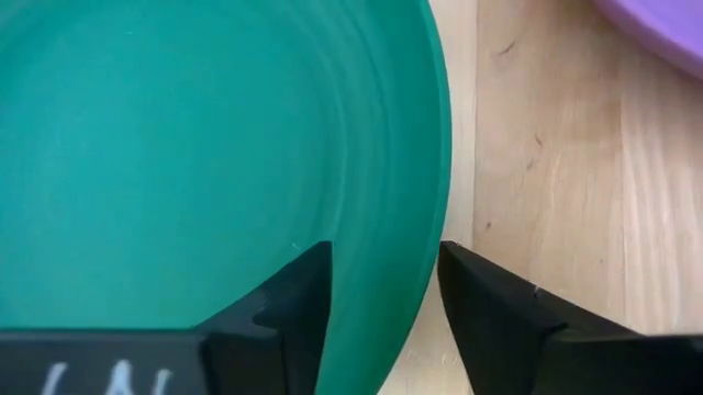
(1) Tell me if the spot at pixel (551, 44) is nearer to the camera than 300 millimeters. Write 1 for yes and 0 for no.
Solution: 1
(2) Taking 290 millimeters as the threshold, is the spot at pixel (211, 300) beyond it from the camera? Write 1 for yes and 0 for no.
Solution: 0
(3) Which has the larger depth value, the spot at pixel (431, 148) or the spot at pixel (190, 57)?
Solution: the spot at pixel (190, 57)
